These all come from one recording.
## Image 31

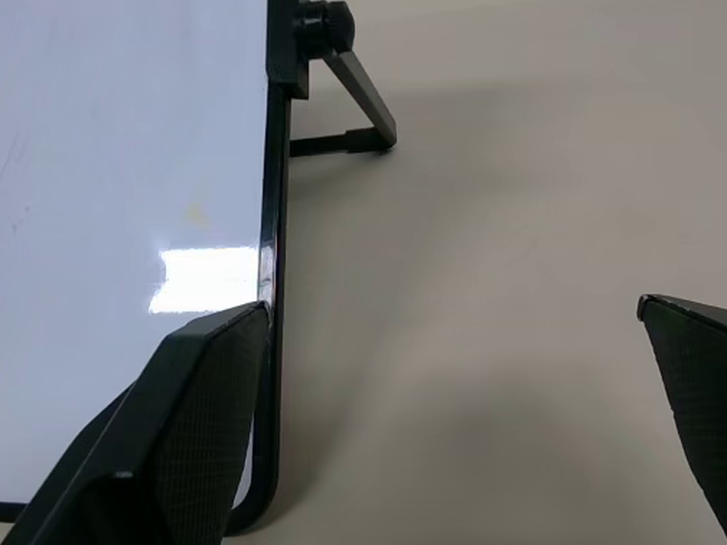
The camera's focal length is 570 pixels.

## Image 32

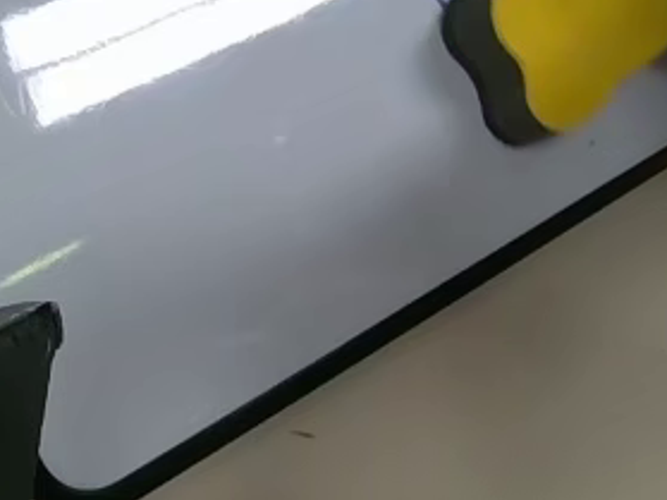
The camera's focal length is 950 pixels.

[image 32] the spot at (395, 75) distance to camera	19 cm.
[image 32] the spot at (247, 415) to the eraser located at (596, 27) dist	11 cm.
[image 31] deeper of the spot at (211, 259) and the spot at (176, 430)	The spot at (211, 259).
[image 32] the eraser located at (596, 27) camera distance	20 cm.
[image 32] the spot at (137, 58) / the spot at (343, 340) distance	7 cm.
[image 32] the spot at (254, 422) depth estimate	17 cm.
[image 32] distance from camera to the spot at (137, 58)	17 cm.
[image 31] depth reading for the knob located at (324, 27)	14 cm.
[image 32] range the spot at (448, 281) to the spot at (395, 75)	4 cm.
